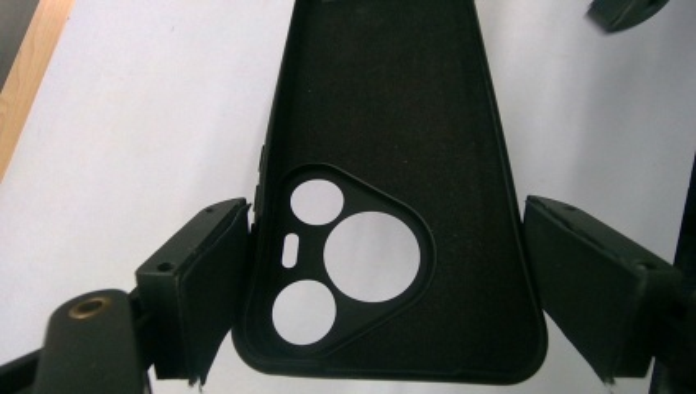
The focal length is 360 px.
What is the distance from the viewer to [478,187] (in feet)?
0.321

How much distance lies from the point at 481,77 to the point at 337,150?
54mm

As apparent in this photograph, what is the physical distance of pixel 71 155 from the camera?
308 millimetres

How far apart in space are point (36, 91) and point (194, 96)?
224 mm

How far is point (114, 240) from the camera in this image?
27.7 centimetres

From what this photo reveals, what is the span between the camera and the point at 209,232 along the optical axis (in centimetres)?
7.6

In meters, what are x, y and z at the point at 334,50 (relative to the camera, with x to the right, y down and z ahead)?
(-0.005, -0.058, 0.141)

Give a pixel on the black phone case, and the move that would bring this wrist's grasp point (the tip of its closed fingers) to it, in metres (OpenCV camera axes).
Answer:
(394,164), offset (0.003, -0.016, -0.006)

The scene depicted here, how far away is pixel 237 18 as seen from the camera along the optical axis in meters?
0.284

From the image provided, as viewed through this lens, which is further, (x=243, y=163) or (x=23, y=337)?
(x=23, y=337)

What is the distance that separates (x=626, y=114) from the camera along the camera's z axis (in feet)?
0.631

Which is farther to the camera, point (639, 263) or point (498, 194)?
point (498, 194)

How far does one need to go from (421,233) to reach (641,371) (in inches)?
1.99

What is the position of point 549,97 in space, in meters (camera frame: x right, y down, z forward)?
(0.117, -0.057, 0.205)

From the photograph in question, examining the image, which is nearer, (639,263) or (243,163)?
(639,263)

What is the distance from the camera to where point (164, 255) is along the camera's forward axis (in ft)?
0.221

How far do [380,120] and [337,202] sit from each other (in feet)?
0.384

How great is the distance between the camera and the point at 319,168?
0.109 metres
